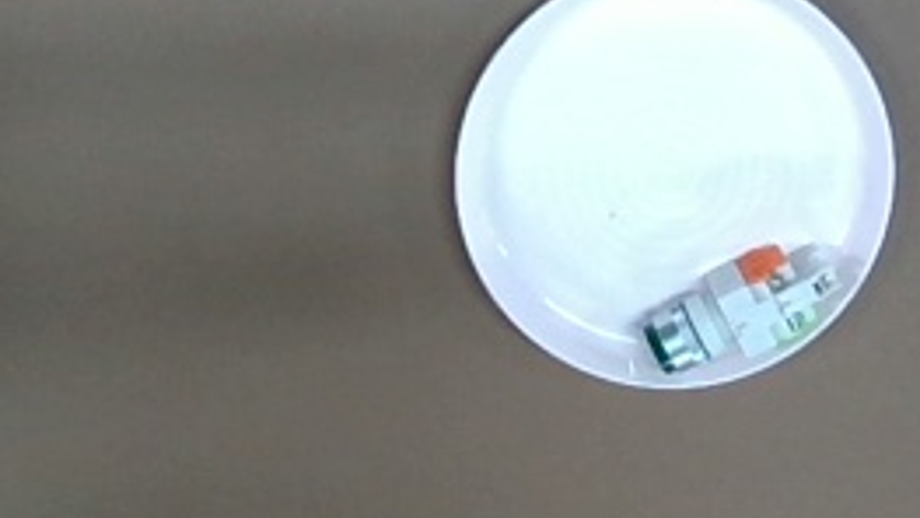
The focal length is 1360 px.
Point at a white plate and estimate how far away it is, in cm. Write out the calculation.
Location: (676, 120)
Opposite edges: (456, 175), (893, 175)
Size in pixels = 893 - 456 = 437 px
Real size: about 18.4 cm
Distance from the camera = focal length * real size / size in pixels = 1360 * 18.4 / 437 = 57.3 cm
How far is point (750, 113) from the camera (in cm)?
57.8
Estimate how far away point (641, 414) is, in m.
0.605
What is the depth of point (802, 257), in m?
0.581
